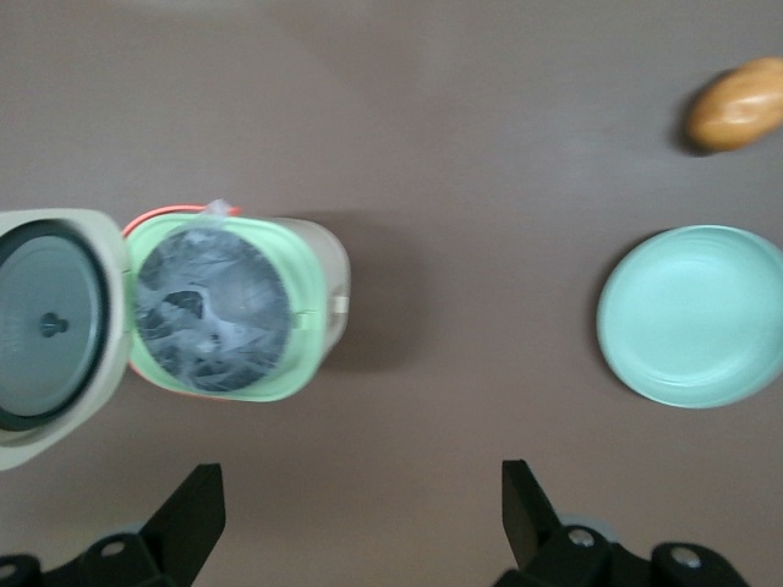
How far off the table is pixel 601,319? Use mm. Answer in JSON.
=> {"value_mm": 23}
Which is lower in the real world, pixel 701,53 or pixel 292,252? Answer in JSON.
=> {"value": "pixel 701,53"}
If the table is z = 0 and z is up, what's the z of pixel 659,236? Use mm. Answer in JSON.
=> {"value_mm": 21}
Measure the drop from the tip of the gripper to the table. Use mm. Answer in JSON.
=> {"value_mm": 399}
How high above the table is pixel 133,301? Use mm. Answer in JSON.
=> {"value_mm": 211}
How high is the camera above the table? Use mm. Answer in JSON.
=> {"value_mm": 540}
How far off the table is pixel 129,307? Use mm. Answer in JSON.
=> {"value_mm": 210}
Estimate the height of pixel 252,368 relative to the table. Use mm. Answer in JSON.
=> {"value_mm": 211}
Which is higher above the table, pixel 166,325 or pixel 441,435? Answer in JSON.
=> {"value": "pixel 166,325"}
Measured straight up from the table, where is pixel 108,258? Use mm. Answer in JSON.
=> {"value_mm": 221}
